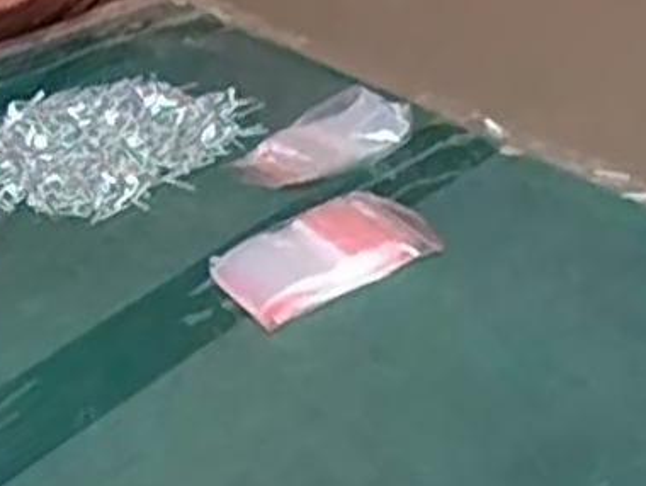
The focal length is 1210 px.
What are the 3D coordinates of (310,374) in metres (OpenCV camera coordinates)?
(-0.006, 0.064, 0.585)

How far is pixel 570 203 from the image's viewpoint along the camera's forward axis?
702 mm

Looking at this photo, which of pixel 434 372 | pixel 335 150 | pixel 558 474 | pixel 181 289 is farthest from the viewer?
pixel 335 150

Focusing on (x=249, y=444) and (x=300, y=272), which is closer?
(x=249, y=444)

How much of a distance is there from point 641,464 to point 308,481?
14.3 cm

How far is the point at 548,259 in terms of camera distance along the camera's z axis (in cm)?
65.5

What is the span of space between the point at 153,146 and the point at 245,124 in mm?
72

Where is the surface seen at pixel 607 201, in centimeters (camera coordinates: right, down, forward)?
(16.5, -2.4, 70.0)

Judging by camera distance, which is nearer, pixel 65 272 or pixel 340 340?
pixel 340 340

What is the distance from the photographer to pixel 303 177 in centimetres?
73.1

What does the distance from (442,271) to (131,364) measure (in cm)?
17.5

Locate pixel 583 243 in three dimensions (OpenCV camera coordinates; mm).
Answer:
(143, 1, 663)

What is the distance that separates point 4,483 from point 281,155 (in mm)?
294

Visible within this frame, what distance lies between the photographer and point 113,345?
2.036ft

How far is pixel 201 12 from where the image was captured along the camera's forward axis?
3.283 ft

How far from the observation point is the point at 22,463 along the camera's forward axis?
54.9 centimetres

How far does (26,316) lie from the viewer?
641mm

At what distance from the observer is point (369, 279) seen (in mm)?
639

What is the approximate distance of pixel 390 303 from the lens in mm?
628

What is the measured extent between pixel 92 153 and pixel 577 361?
343mm

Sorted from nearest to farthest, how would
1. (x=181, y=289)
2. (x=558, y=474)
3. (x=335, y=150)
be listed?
(x=558, y=474), (x=181, y=289), (x=335, y=150)

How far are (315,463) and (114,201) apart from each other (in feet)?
0.884

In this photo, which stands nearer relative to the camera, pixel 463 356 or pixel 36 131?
pixel 463 356
